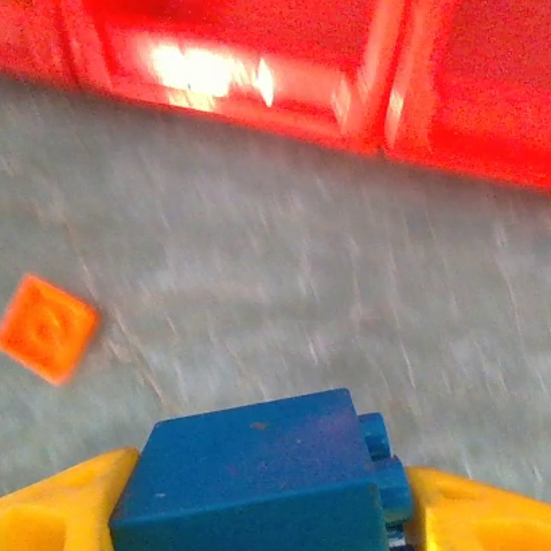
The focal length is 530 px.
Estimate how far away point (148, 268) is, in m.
0.226
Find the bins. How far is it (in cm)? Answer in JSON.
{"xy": [385, 81], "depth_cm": 16.7}
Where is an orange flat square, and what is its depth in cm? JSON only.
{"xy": [46, 327], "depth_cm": 21.7}
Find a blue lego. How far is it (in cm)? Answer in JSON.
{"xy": [258, 497], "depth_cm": 6.9}
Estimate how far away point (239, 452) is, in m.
0.082
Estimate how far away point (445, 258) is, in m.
0.209
